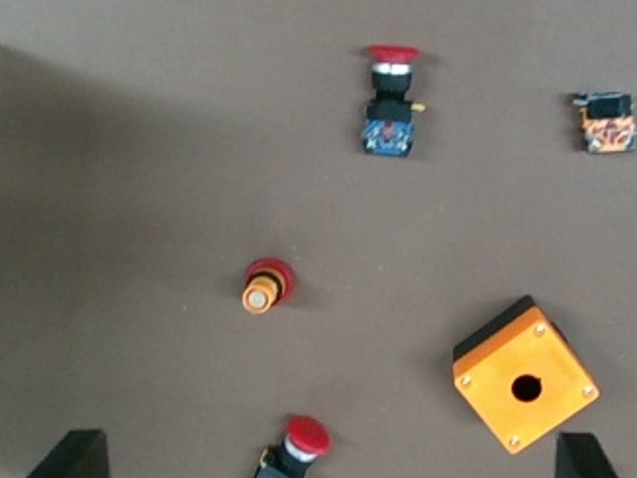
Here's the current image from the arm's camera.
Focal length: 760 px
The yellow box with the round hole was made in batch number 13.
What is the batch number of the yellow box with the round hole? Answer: Batch 13
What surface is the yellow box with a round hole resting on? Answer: The yellow box is resting on a plain grey surface.
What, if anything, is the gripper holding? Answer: The gripper is not holding anything.
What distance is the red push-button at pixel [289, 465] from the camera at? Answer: 61.0 cm
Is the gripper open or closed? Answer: The gripper is open, with its two dark fingers wide apart.
